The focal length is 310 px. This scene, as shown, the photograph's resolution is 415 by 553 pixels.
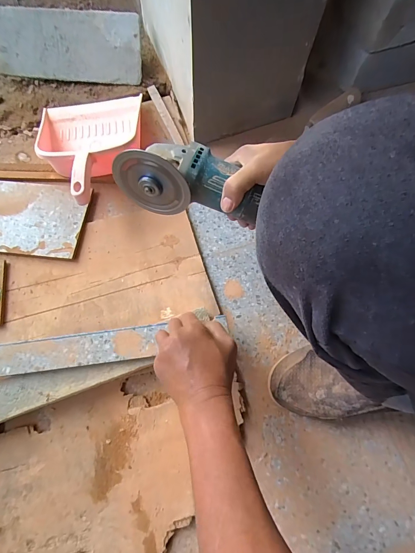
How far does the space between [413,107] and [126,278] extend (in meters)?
0.497

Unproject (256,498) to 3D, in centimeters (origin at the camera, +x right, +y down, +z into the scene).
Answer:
(4.0, 18.5, 26.7)

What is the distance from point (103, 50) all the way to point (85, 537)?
90.0cm

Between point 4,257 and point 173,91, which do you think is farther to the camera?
point 173,91

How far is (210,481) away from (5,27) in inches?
37.10

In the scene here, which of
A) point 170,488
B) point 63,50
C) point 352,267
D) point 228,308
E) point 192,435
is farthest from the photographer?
point 63,50

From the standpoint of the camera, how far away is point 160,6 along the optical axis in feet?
1.928

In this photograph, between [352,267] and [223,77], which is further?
[223,77]

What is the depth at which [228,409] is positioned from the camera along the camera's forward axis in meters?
0.341

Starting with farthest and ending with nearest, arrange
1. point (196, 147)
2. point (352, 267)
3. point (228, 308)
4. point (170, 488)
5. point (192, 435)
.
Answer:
point (228, 308) → point (170, 488) → point (196, 147) → point (192, 435) → point (352, 267)

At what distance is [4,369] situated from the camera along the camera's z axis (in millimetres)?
467

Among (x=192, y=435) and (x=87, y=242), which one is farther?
(x=87, y=242)

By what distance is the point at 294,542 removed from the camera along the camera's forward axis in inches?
17.62

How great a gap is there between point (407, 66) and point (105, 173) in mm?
683

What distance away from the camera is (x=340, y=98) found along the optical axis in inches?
24.60

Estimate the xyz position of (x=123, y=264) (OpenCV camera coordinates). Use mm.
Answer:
(-157, -23, 576)

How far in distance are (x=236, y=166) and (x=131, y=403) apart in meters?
0.391

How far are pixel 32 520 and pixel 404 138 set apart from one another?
61.1cm

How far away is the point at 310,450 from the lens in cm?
48.3

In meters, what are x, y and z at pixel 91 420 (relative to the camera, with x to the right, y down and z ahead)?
(-0.182, 0.225, 0.488)

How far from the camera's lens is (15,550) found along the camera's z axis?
0.434 metres

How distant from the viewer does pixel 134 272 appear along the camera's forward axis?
1.872ft

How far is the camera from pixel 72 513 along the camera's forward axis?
1.476 feet
